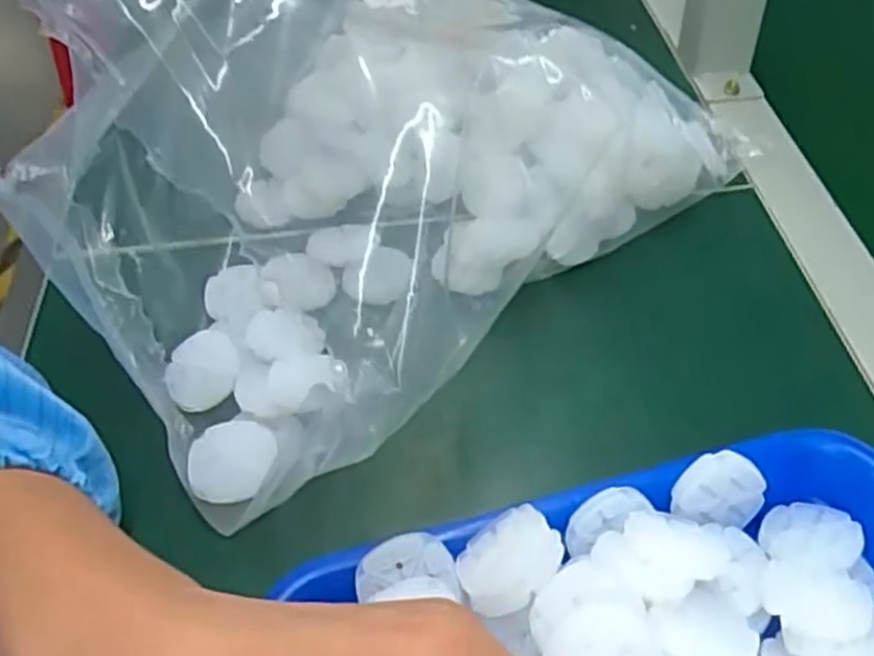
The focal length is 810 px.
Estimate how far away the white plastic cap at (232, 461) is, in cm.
33.7
